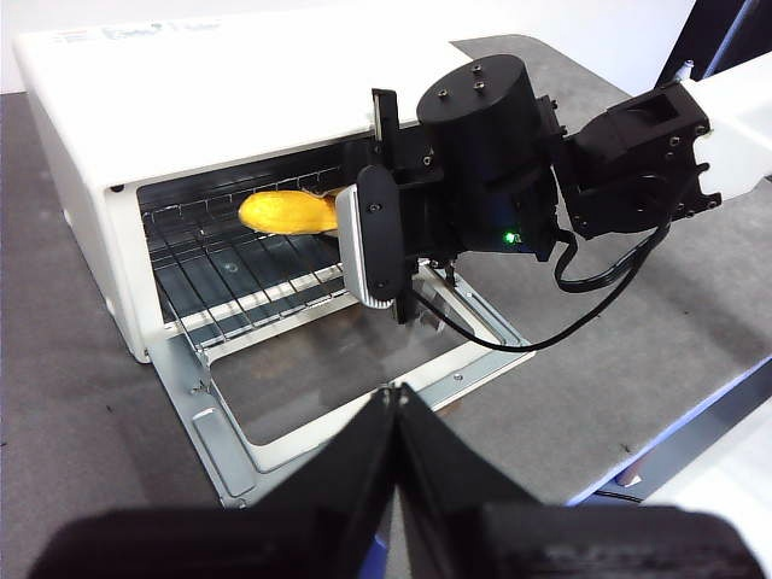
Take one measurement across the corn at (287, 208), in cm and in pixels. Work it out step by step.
True size ≈ 3.1 cm
Edges: (287, 189), (287, 234)
Apparent size = 234 - 189 = 45 px
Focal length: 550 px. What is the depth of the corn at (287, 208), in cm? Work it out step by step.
Depth = focal length · true size / apparent size = 550 · 3.1 / 45 = 37.9 cm
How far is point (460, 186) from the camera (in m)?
0.309
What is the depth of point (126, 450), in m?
0.414
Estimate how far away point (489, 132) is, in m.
0.282
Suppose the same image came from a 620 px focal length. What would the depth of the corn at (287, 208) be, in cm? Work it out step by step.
Depth = focal length · true size / apparent size = 620 · 3.1 / 45 = 42.7 cm
